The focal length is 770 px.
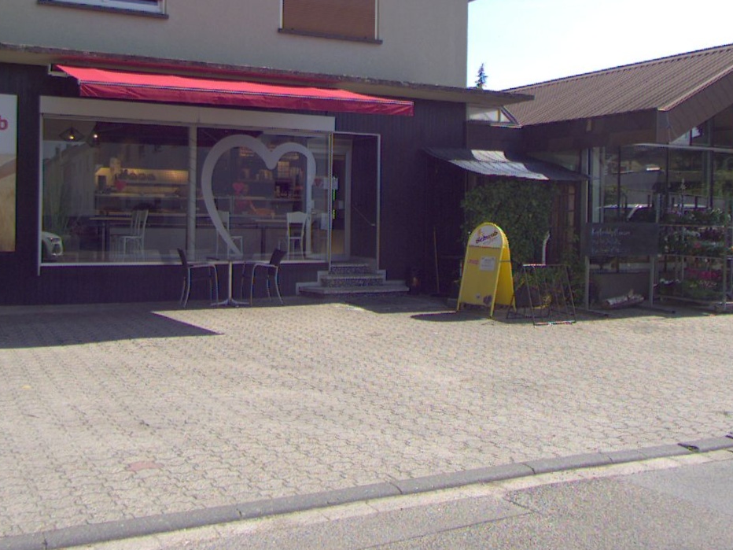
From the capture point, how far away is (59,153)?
13690 mm

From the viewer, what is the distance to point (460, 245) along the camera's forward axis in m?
12.5

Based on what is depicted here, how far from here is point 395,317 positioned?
1142cm

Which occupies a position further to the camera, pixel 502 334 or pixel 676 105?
pixel 676 105

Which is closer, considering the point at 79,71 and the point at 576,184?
the point at 79,71

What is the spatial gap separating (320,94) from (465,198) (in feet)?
13.2

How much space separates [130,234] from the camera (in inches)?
498

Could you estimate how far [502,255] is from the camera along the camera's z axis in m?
12.2

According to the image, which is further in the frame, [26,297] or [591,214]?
[591,214]

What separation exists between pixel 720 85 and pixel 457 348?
7664 millimetres

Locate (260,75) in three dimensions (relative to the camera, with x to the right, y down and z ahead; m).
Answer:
(-1.74, -3.13, 12.39)

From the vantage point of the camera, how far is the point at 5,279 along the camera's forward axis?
11.1 m

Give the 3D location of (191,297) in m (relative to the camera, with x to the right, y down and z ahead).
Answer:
(-2.89, 0.35, 12.55)

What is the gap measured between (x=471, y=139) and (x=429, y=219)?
5.68ft

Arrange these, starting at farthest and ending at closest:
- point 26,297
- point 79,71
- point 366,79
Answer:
point 366,79 → point 26,297 → point 79,71

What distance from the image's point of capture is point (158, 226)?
14.8 meters

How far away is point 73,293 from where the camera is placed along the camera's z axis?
11.6m

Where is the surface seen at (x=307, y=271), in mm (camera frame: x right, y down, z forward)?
(-1077, -68, 13654)

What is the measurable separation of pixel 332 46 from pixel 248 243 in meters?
4.35

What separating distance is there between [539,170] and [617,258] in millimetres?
2512

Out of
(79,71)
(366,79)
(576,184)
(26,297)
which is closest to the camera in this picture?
(79,71)

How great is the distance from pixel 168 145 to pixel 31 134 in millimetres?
6331

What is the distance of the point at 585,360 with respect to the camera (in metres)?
8.92
